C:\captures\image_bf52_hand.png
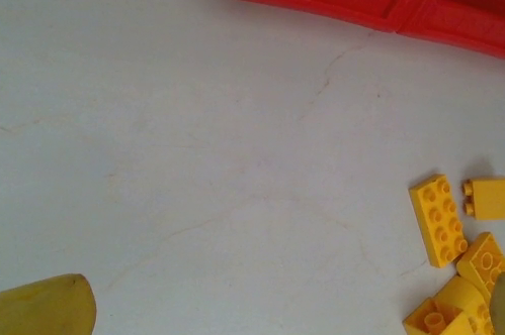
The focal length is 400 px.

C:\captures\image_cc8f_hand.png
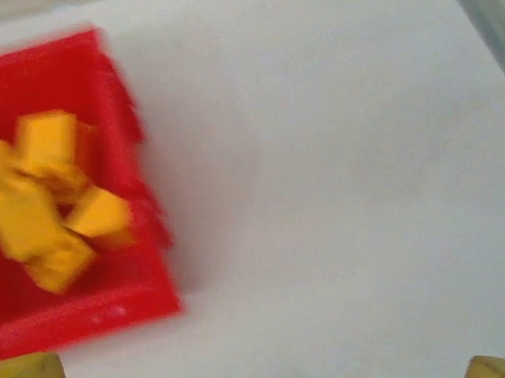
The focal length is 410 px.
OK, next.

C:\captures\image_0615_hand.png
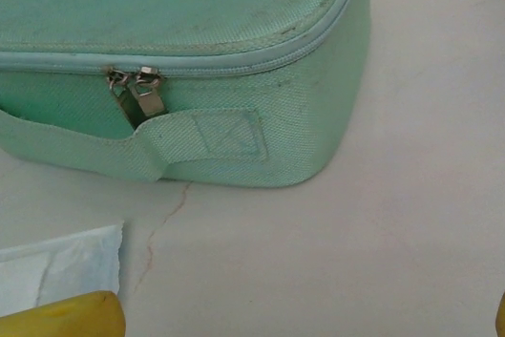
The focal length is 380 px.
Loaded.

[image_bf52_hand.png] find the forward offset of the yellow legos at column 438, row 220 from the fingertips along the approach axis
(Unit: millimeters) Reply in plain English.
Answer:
Only counting the approach direction, the yellow legos at column 438, row 220 is forward of the fingertip plane by 169 millimetres.
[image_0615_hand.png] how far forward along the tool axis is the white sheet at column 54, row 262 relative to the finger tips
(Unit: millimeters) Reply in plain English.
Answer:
The gripper's remaining advance to be level with the white sheet at column 54, row 262 is 84 millimetres.
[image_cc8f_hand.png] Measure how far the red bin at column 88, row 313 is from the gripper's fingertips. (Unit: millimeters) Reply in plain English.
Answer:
The separation between the fingertips and the red bin at column 88, row 313 measures 158 millimetres.
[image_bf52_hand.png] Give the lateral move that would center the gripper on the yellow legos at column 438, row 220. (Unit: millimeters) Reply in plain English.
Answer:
Measured sideways from the fingers, the position of the yellow legos at column 438, row 220 is 109 millimetres right.
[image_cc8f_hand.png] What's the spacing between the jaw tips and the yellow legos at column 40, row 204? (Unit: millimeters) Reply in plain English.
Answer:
The distance separating the yellow legos at column 40, row 204 from the fingertips is 199 millimetres.
